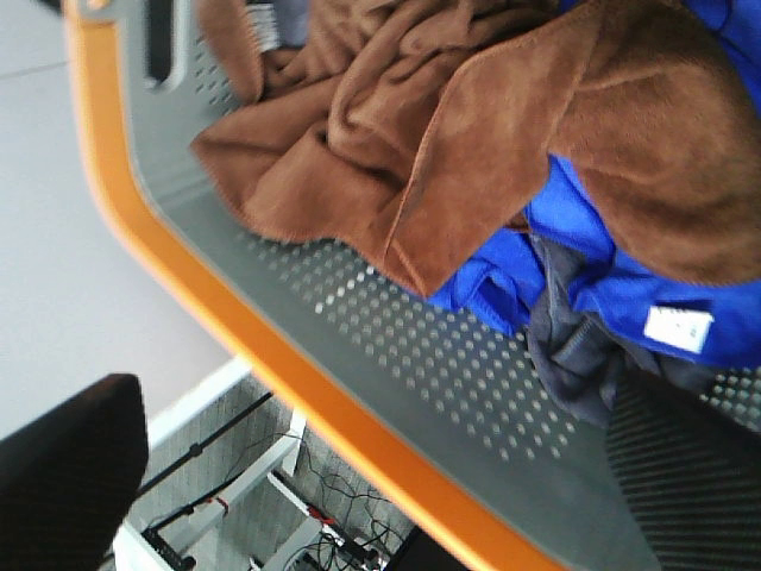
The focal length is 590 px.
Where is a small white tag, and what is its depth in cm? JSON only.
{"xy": [678, 327], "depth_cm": 29.3}
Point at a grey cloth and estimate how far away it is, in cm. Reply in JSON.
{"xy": [570, 346], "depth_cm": 34.8}
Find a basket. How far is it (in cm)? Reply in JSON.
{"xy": [392, 356], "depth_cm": 35.1}
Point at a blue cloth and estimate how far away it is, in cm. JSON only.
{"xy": [570, 238], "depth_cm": 32.5}
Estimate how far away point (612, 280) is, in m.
0.306
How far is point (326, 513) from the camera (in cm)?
259.1
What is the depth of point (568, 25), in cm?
24.6
